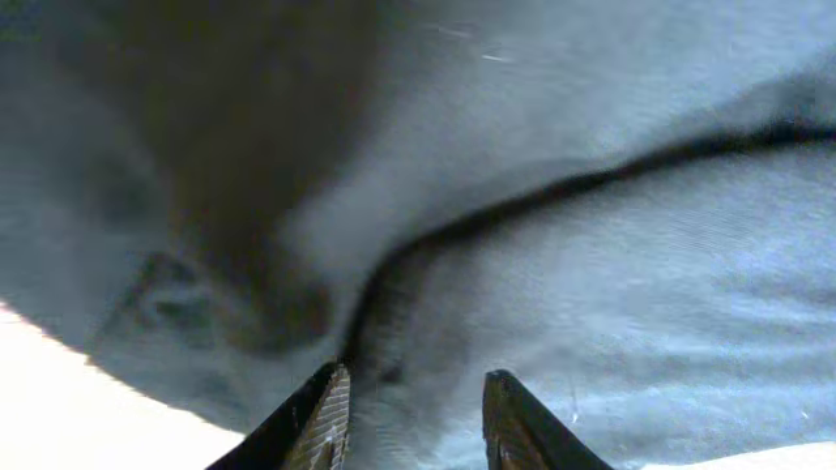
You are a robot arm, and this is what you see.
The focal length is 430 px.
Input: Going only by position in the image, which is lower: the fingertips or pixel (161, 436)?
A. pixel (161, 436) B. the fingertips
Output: A.
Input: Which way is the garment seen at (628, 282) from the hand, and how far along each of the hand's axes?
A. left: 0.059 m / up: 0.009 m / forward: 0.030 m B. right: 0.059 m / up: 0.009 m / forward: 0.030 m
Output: B.
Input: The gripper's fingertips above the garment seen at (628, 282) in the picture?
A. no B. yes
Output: A.
